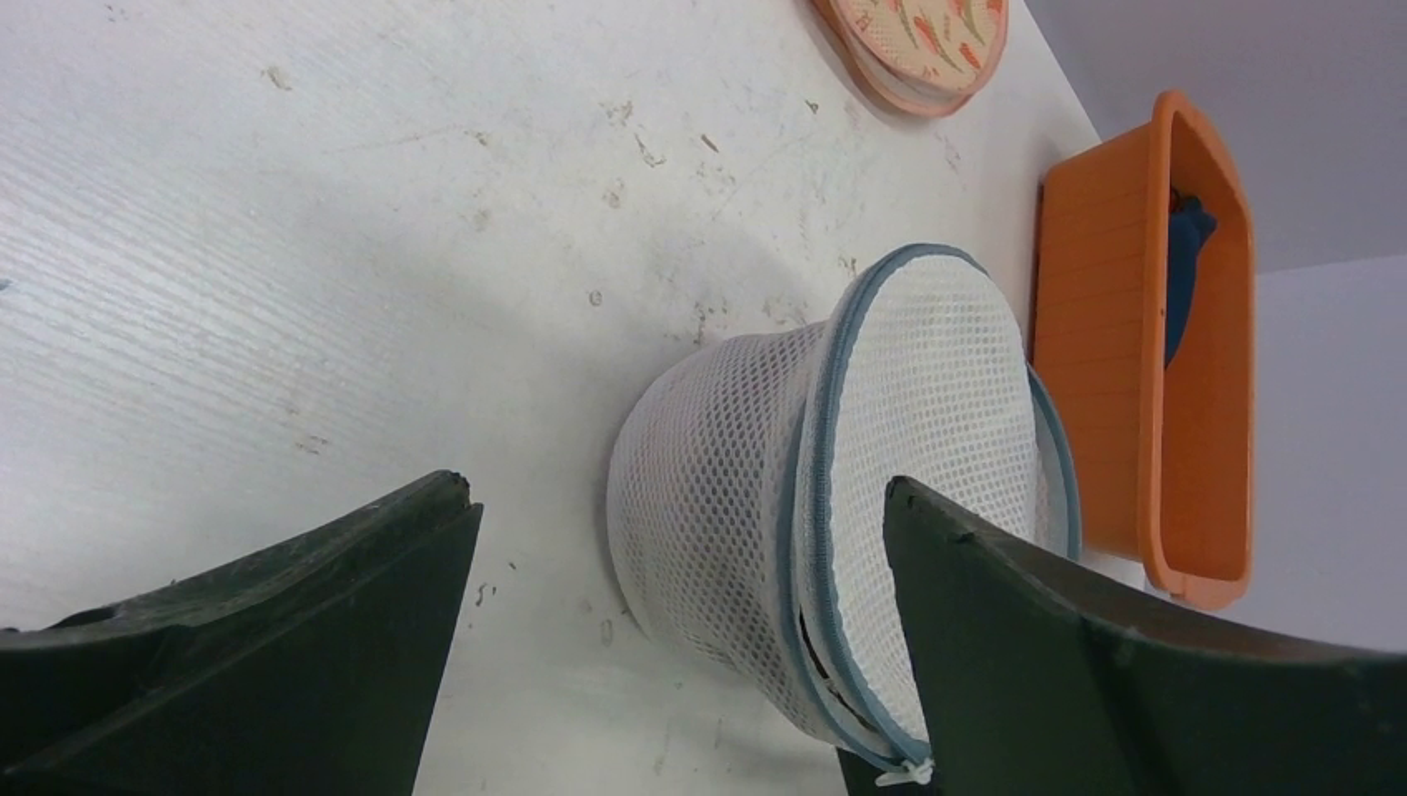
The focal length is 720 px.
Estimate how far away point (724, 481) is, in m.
0.225
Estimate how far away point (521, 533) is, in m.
0.286
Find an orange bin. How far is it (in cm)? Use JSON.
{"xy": [1097, 319], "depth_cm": 53.9}
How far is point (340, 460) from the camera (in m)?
0.242
